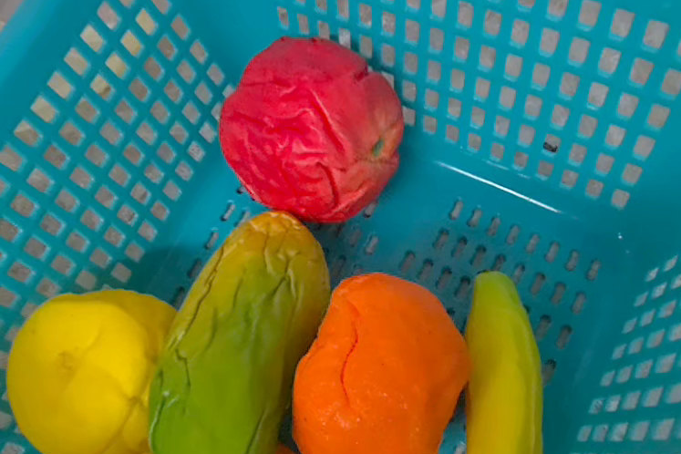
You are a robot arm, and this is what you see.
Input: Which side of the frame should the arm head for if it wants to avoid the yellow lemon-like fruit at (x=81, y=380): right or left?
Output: Right
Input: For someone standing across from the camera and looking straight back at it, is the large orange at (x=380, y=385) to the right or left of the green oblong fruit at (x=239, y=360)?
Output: Left
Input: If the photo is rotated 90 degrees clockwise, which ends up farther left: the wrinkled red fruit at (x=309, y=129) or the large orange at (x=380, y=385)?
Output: The large orange
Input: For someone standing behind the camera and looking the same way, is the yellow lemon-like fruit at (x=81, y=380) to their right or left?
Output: Left
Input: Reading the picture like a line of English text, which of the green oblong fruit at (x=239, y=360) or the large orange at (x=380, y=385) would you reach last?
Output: The large orange
